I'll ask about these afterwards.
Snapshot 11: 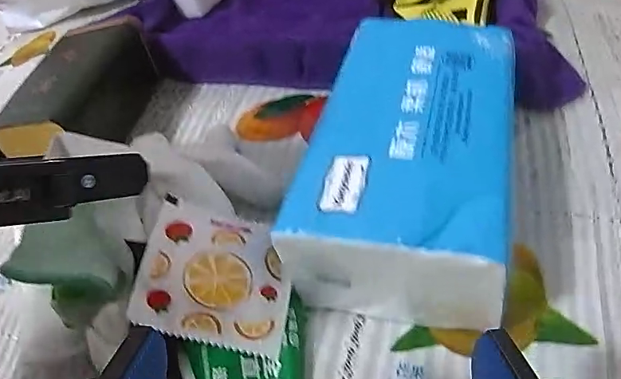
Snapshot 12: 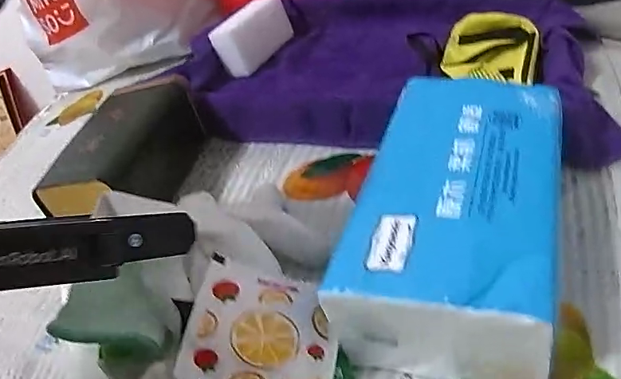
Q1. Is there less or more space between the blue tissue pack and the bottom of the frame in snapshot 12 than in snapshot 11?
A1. less

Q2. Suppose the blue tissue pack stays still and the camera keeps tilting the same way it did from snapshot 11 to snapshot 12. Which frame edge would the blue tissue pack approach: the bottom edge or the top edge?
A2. the bottom edge

